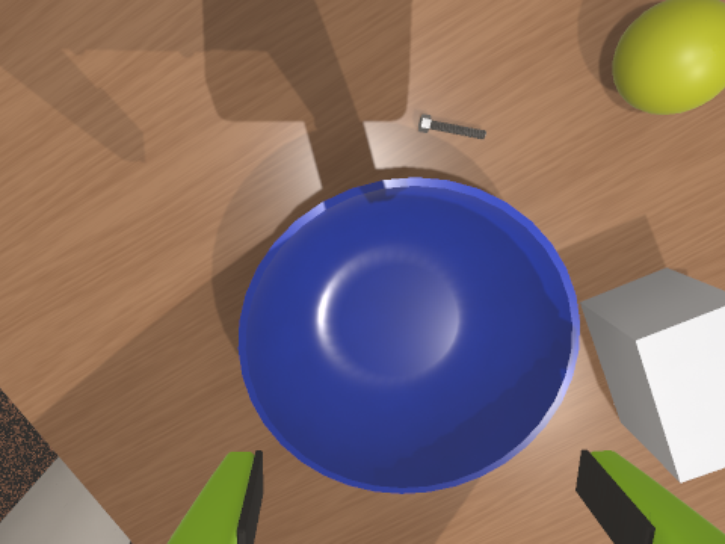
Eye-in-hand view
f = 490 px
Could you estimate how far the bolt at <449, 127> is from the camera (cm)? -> 20.3 cm
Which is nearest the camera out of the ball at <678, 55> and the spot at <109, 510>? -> the ball at <678, 55>
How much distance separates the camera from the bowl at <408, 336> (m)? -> 0.228 m
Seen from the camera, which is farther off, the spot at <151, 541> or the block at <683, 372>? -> the spot at <151, 541>
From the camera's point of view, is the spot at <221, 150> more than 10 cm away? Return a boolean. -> true
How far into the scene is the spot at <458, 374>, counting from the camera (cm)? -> 23.3 cm
